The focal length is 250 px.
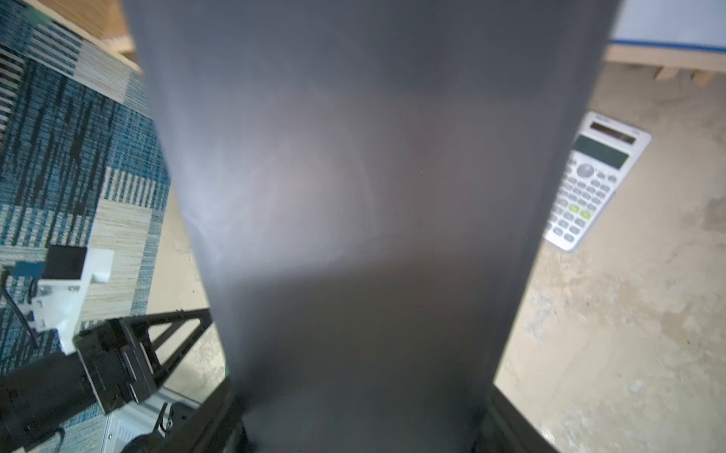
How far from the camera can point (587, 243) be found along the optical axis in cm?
34.2

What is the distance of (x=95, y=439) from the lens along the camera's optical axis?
590 mm

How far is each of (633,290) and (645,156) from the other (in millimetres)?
164

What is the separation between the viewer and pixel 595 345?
324mm

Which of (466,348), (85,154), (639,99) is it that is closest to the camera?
(466,348)

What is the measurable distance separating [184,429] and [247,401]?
0.01 m

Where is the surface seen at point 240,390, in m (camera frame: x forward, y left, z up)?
(0.067, 0.031, -0.041)

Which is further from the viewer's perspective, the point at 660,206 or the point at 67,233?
the point at 67,233

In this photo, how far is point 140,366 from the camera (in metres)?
0.22

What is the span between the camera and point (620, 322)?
31.9cm

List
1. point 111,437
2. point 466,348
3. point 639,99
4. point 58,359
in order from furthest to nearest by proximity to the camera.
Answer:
point 111,437 > point 639,99 > point 58,359 > point 466,348

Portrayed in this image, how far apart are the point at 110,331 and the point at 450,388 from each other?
29.2cm

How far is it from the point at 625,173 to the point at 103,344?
1.979 ft

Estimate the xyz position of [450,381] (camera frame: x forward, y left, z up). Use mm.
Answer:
(65, -24, -37)

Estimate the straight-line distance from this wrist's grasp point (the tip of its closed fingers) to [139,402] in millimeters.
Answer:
244

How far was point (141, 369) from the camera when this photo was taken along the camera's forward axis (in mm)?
223

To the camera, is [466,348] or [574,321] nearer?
[466,348]

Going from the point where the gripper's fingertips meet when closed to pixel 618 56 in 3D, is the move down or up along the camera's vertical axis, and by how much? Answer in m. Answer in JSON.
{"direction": "up", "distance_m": 0.231}

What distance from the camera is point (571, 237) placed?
337 mm

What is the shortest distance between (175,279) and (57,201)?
25.6cm

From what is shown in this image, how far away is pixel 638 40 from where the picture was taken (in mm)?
279

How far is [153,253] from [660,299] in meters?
0.95

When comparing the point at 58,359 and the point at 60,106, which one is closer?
the point at 58,359

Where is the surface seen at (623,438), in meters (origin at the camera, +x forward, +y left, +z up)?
(0.304, -0.316, -0.237)

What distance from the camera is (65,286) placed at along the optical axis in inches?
9.12

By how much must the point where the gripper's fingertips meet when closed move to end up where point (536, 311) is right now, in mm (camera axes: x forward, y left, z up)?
(255, -244, -60)

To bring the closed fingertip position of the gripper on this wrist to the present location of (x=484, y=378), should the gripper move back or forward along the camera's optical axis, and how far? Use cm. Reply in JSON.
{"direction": "back", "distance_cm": 3.0}
